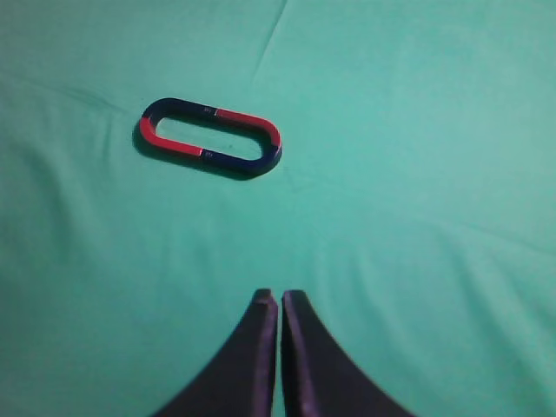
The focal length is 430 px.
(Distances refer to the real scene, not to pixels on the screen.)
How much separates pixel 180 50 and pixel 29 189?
24.9cm

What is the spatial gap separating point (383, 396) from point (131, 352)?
42.4 centimetres

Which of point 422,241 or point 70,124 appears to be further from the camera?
point 70,124

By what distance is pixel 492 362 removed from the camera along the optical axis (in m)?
0.406

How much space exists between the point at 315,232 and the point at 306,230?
0.010 metres

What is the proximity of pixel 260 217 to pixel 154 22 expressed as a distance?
1.000 ft

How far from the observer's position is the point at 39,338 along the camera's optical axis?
44.9 cm

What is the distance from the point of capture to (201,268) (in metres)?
0.458

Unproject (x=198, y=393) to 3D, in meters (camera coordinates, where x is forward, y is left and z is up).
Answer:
(0.068, 0.013, -0.032)

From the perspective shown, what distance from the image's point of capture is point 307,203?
1.540 ft

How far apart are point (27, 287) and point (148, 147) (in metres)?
0.202

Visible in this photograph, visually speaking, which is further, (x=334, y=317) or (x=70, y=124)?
(x=70, y=124)

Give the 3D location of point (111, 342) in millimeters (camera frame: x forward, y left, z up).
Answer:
(442, 173, -154)

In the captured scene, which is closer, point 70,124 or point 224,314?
point 224,314

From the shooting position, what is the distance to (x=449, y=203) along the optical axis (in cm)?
45.4

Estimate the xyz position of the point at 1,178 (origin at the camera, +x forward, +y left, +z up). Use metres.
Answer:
(0.519, 0.336, 0.017)

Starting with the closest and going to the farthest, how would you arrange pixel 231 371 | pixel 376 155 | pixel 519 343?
pixel 231 371 → pixel 519 343 → pixel 376 155

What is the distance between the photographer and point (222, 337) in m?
0.431

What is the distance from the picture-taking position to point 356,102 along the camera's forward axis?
499 millimetres

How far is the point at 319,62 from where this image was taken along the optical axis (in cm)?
52.0

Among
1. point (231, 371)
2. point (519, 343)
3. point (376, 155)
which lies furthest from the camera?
point (376, 155)

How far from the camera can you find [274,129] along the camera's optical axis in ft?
1.575

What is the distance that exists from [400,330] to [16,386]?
390 millimetres
